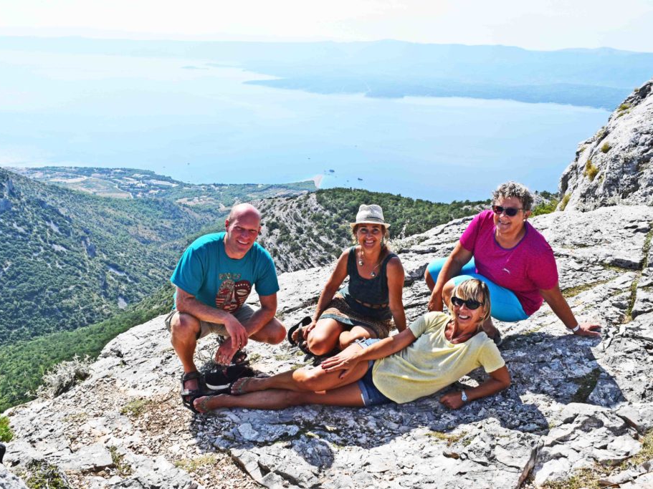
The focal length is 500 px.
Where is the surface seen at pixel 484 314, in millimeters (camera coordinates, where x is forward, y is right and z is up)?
(4847, 1533, -680)

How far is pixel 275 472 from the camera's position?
441 cm

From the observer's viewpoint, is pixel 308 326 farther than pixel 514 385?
Yes

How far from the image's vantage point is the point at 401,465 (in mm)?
4347

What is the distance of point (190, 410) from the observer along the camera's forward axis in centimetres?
555

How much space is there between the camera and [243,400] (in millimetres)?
5372

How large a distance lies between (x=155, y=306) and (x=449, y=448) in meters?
37.4

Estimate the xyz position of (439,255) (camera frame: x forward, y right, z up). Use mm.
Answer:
(9861, 2213, -213)

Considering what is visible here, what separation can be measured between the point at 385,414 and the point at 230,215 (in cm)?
268

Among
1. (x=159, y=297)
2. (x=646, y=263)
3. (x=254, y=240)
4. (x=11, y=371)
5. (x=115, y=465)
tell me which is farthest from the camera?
(x=159, y=297)

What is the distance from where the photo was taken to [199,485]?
172 inches

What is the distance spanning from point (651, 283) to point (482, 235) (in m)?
2.66

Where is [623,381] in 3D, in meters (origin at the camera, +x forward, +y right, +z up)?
(5.04, 3.00, -1.38)

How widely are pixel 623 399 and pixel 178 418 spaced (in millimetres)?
4544

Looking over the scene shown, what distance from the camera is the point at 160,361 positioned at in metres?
7.06

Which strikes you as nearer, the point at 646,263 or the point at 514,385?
the point at 514,385

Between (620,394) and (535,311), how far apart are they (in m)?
1.67

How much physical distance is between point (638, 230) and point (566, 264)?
5.12 ft

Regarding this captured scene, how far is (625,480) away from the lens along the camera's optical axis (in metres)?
3.66

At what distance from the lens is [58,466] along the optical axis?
4.64 meters

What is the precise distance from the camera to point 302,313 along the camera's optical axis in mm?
8381

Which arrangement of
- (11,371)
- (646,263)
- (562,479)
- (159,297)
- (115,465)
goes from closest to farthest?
(562,479) < (115,465) < (646,263) < (11,371) < (159,297)

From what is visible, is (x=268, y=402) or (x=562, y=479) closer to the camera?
(x=562, y=479)
